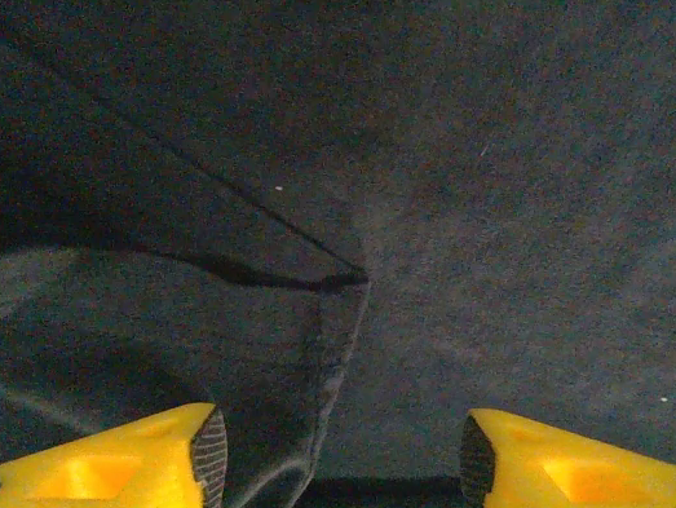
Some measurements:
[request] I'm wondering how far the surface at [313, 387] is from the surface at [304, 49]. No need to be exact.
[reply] Around 4in.
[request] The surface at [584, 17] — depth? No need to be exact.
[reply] Around 5in.
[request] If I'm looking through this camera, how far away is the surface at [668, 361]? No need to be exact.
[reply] Around 6in.
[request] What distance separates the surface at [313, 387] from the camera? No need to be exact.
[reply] Around 6in.
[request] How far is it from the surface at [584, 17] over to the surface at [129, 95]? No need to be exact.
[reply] Around 4in.
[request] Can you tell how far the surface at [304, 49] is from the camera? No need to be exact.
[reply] Around 5in.
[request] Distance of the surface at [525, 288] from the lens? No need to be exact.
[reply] Around 6in.
